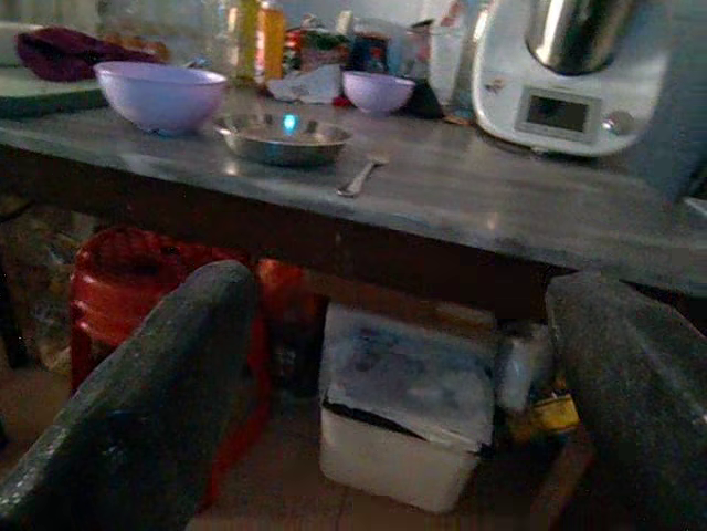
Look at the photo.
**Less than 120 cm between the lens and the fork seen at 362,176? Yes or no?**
Yes

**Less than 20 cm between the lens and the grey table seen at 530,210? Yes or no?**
No

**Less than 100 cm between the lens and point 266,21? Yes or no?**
Yes

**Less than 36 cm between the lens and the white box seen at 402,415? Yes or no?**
No

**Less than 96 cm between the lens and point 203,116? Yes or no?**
Yes

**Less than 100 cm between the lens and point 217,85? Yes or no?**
Yes

